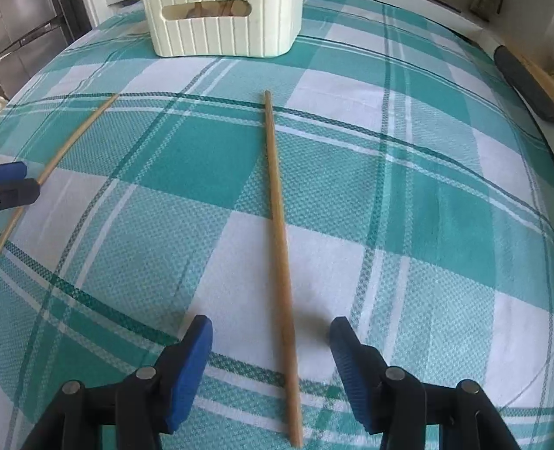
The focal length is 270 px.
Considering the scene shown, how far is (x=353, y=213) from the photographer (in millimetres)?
152

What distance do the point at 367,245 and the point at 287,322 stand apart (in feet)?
0.199

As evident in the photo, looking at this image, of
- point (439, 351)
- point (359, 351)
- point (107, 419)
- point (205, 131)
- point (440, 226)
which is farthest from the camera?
point (205, 131)

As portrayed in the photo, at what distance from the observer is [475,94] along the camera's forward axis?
0.815 feet

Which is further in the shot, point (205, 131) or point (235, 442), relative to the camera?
point (205, 131)

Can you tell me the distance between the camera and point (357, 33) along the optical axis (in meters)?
0.295

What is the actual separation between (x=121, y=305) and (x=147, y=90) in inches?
7.88

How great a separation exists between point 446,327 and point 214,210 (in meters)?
0.148

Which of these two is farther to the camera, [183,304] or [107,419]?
[183,304]

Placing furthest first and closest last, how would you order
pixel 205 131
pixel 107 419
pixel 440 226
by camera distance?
pixel 205 131 > pixel 440 226 > pixel 107 419

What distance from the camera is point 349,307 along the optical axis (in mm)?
126

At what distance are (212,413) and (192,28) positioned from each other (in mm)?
315

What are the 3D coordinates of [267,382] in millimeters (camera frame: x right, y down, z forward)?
(-4, 71, 107)

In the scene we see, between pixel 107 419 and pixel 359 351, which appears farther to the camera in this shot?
pixel 359 351

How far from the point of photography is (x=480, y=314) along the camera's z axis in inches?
4.83

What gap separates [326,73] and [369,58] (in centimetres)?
8.0

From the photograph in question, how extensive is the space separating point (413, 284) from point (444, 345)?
40 millimetres

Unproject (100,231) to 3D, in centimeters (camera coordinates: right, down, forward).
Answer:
(-10.9, 0.2, 13.9)

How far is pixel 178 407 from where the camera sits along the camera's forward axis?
0.206 ft

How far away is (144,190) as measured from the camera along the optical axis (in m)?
0.155

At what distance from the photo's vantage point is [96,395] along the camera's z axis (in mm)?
58

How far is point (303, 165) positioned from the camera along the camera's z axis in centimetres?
16.8

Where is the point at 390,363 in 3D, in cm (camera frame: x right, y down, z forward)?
(5.7, 6.8, 11.2)
